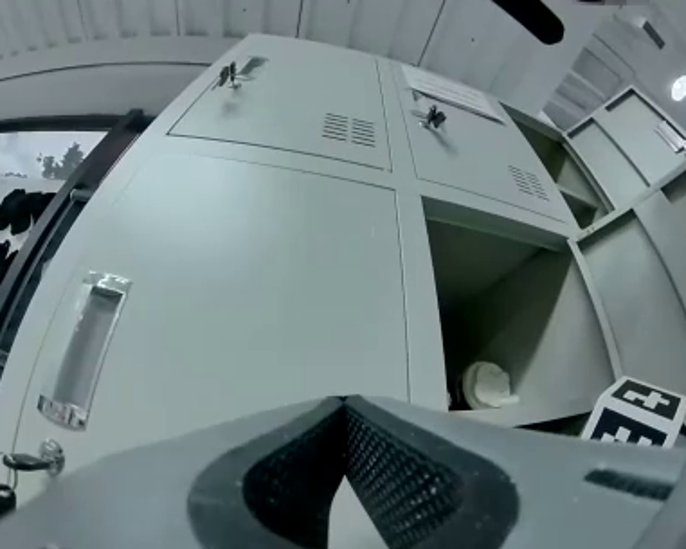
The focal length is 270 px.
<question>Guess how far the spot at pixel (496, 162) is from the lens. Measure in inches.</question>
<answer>14.8 inches</answer>
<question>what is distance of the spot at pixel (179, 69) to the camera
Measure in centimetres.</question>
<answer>117.0 centimetres</answer>
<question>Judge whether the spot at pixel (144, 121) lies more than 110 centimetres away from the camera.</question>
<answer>yes</answer>
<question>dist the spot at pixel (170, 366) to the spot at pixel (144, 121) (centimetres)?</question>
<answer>199.3 centimetres</answer>
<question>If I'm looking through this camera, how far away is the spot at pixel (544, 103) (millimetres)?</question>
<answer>1227 millimetres</answer>
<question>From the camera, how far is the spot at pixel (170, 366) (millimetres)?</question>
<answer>152 millimetres</answer>
